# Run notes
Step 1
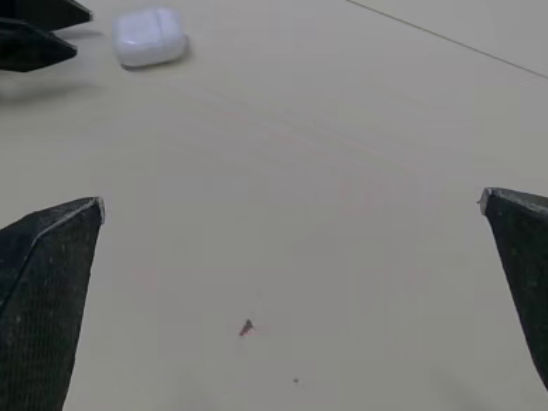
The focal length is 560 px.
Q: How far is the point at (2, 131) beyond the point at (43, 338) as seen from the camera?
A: 21.2 centimetres farther.
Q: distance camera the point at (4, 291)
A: Estimated at 6.6 centimetres.
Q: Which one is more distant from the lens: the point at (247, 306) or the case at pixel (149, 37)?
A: the case at pixel (149, 37)
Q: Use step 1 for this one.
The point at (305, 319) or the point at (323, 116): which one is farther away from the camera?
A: The point at (323, 116) is the farther one.
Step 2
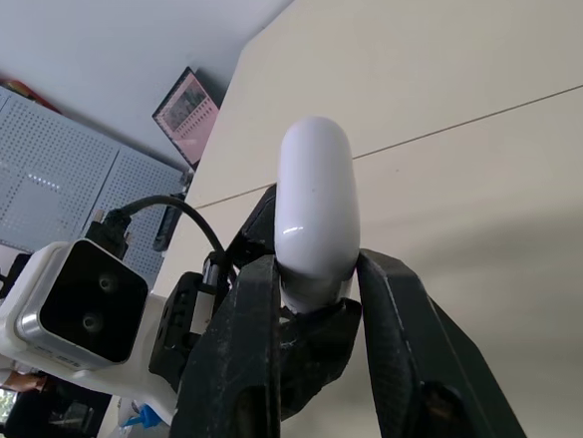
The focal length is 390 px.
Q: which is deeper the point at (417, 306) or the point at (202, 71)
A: Farther: the point at (202, 71)
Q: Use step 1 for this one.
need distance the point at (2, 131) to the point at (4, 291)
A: Around 25.2 centimetres, point to point.
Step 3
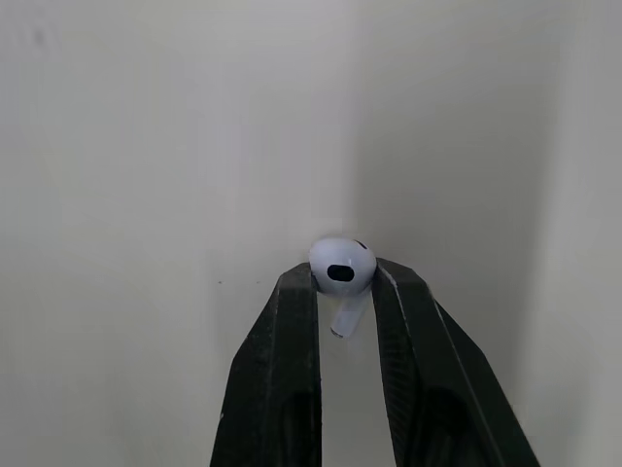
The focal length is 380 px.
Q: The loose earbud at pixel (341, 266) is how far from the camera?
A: It's 8.9 centimetres away.
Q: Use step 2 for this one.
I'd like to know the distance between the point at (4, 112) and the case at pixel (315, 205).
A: Estimated: 153.5 centimetres.
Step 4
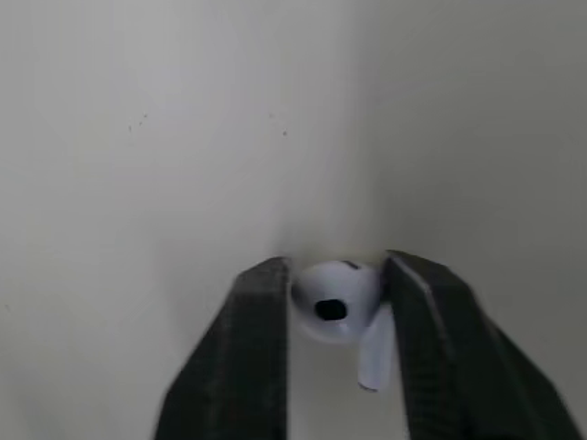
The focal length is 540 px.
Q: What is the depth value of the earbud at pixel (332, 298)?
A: 9.4 centimetres or so.
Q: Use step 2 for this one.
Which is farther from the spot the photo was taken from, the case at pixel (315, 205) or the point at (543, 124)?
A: The point at (543, 124) is farther.
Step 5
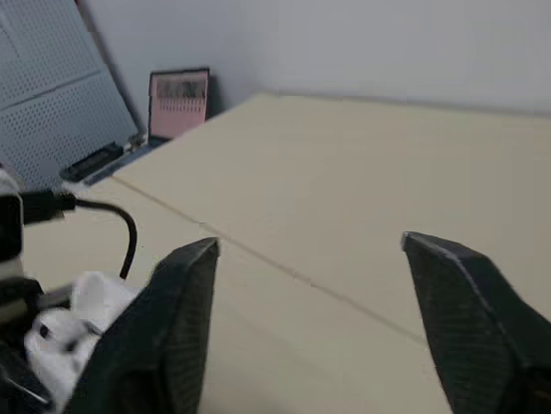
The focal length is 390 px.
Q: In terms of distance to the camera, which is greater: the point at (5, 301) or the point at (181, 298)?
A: The point at (5, 301) is further.
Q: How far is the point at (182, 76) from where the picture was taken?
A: That's 110.7 centimetres.
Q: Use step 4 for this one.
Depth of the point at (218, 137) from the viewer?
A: 9.4 centimetres from the camera.
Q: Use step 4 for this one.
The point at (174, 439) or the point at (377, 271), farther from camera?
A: The more distant is the point at (377, 271).
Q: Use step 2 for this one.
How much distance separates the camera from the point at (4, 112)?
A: Somewhere near 124.3 centimetres.
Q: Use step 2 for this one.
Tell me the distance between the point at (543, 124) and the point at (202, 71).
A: I get 91.6 centimetres.
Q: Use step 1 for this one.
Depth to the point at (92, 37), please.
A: Approximately 36.5 centimetres.
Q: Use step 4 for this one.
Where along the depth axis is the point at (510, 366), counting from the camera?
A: 6.7 centimetres, roughly.
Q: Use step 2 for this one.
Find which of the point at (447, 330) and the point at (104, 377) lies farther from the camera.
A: The more distant is the point at (104, 377).
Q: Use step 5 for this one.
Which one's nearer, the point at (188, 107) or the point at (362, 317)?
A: It looks like the point at (362, 317) is nearer.
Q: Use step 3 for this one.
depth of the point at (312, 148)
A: About 9.2 centimetres.
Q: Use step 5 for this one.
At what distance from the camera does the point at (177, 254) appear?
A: It's about 8.5 centimetres away.
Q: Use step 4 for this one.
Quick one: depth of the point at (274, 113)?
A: Looks like 9.2 centimetres.
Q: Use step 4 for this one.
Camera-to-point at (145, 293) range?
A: Around 10.8 centimetres.
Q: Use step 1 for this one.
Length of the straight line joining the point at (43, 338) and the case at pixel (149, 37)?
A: It comes to 29.0 centimetres.
